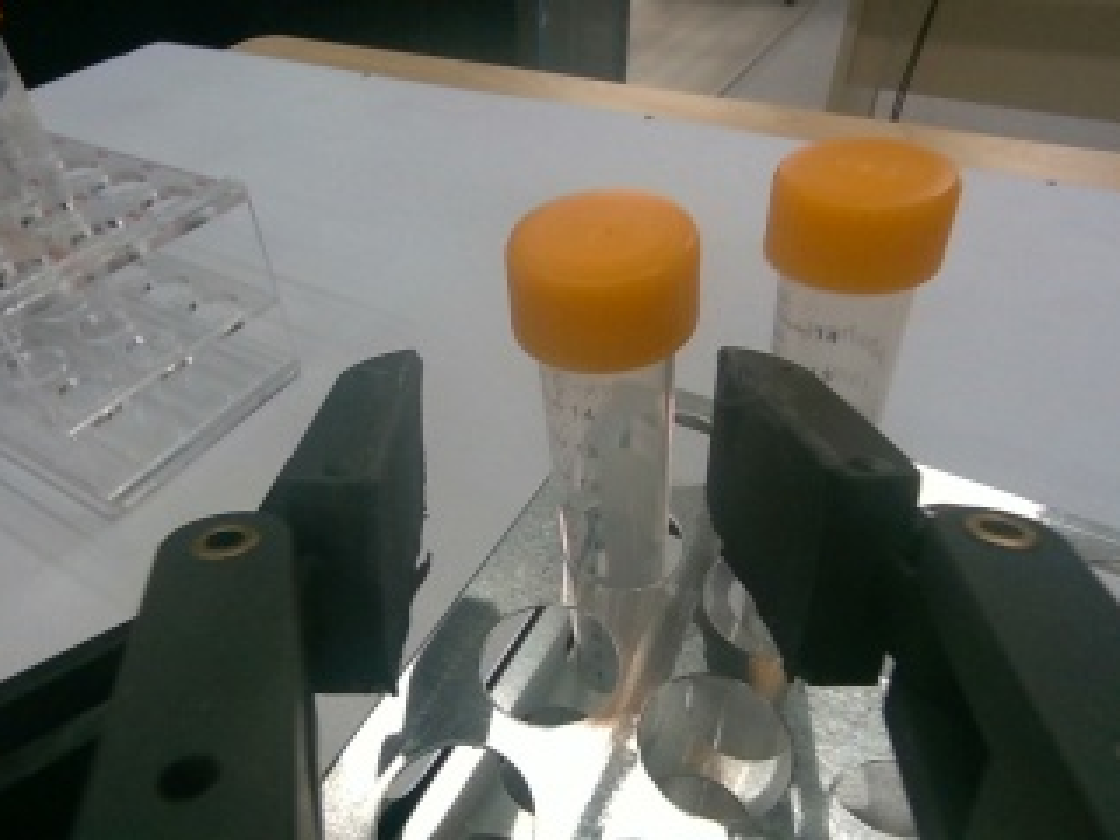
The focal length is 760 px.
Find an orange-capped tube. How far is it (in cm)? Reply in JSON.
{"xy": [866, 190], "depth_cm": 8.6}
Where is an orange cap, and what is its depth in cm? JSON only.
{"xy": [603, 246], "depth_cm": 7.9}
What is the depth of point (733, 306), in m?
0.29
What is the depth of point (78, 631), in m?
0.20
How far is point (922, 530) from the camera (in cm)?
7.3
